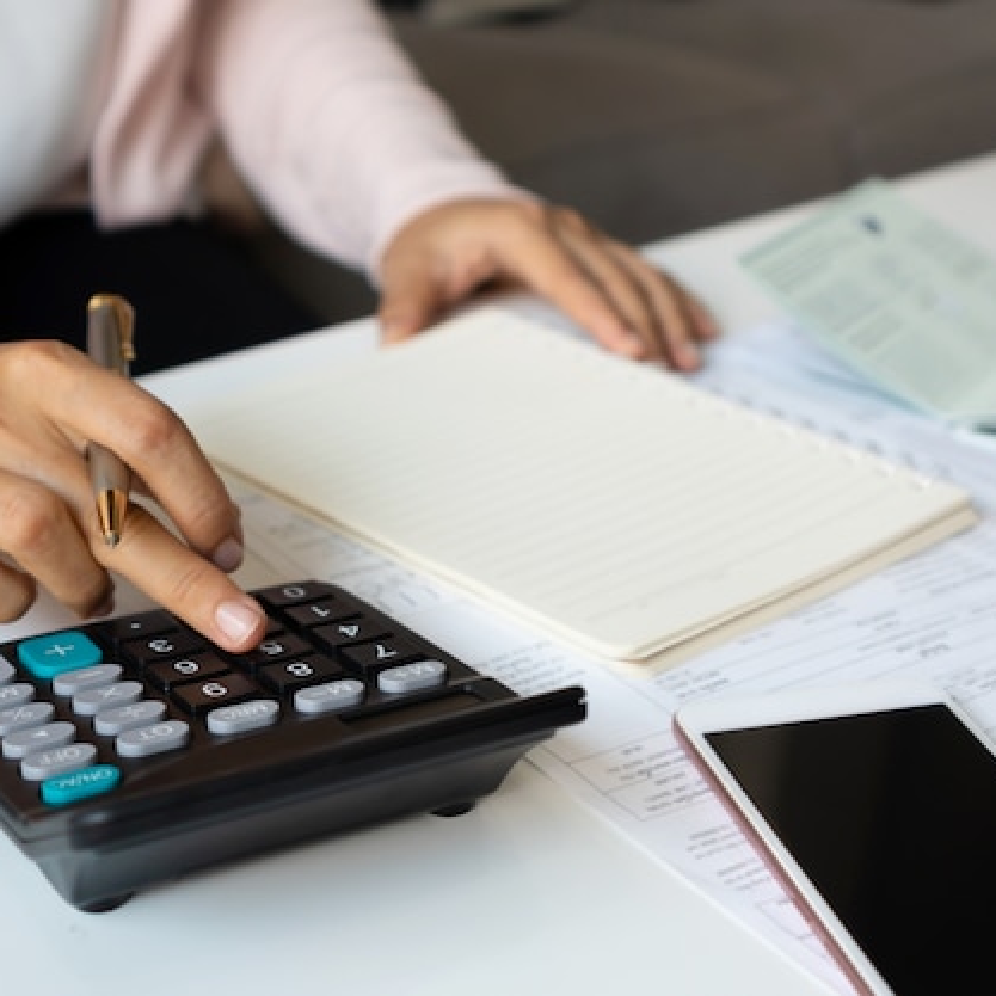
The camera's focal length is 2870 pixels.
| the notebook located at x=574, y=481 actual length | 20.6 centimeters. |
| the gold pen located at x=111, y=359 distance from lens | 73.6 centimeters. |
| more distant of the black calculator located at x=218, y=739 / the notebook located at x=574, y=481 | The notebook. |
